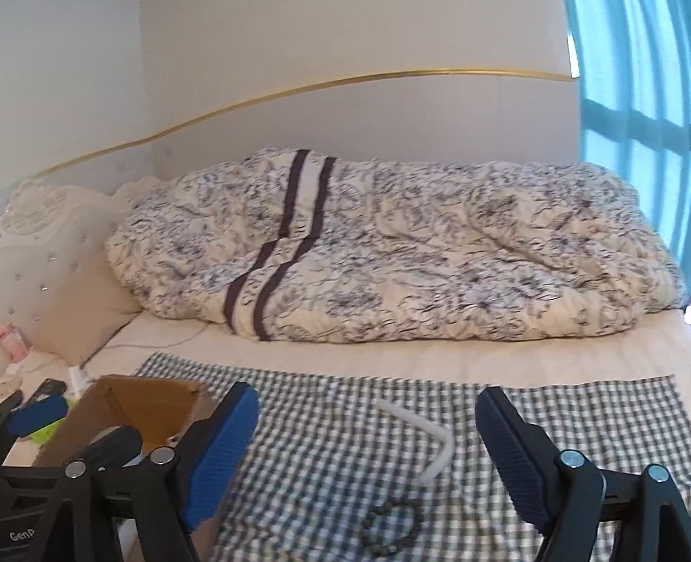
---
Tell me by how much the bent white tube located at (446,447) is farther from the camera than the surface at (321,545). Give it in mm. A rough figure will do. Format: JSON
{"estimate_mm": 89}
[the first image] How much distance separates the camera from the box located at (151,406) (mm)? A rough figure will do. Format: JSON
{"estimate_mm": 411}
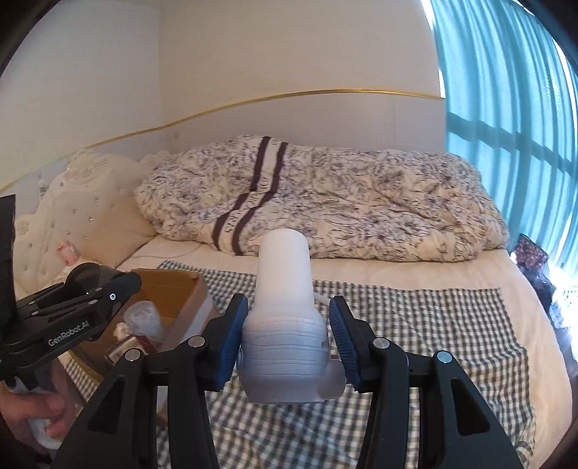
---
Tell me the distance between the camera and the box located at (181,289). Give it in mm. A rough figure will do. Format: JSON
{"estimate_mm": 431}
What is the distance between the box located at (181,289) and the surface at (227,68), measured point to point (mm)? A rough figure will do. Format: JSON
{"estimate_mm": 1519}
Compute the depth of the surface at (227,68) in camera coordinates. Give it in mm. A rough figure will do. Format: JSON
{"estimate_mm": 1160}
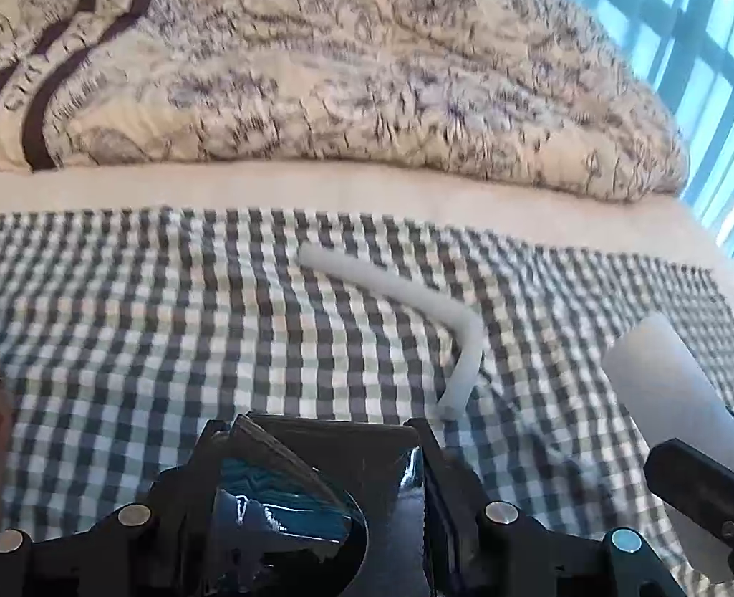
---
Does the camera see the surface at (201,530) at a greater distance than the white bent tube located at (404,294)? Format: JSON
{"estimate": false}
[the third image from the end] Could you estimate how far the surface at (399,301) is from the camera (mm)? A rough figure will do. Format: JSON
{"estimate_mm": 629}
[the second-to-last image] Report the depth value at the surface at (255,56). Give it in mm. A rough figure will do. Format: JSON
{"estimate_mm": 1076}
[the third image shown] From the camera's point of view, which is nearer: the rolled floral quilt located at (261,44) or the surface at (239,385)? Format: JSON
{"estimate": "surface at (239,385)"}
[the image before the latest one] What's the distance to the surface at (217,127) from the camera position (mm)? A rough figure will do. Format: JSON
{"estimate_mm": 1392}
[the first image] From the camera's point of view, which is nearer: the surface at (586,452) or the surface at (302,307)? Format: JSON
{"estimate": "surface at (586,452)"}
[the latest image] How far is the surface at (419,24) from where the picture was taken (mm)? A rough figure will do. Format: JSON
{"estimate_mm": 609}
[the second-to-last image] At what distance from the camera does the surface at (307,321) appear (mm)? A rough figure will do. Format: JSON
{"estimate_mm": 98}
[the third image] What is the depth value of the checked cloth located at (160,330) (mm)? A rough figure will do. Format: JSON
{"estimate_mm": 256}
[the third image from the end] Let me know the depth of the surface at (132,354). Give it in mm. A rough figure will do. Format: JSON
{"estimate_mm": 727}
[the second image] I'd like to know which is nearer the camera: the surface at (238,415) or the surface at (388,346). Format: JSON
{"estimate": "surface at (388,346)"}
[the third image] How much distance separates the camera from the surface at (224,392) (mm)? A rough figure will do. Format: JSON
{"estimate_mm": 234}
